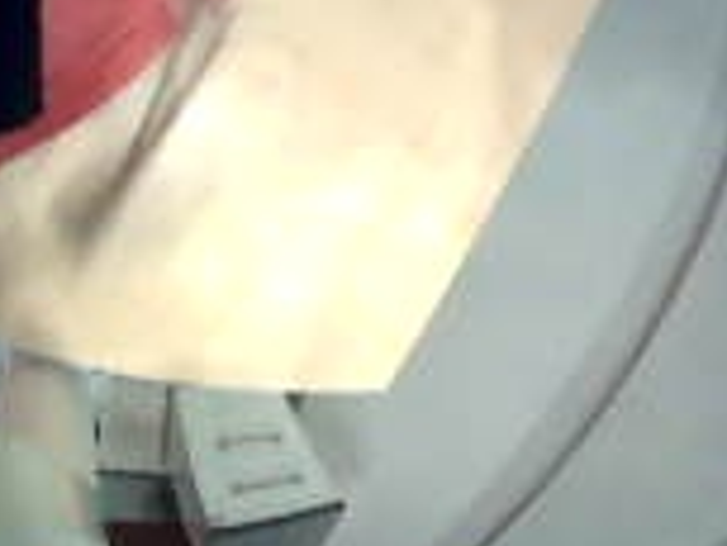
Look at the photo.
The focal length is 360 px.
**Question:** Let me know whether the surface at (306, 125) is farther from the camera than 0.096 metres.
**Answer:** Yes

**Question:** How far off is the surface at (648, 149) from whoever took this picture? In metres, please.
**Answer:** About 0.562 metres

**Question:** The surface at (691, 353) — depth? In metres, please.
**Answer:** About 0.489 metres

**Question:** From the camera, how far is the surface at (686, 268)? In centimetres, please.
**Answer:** About 50.7 centimetres

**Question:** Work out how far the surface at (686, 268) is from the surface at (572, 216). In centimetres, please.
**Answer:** About 26.6 centimetres

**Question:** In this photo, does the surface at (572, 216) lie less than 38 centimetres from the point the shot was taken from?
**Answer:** No

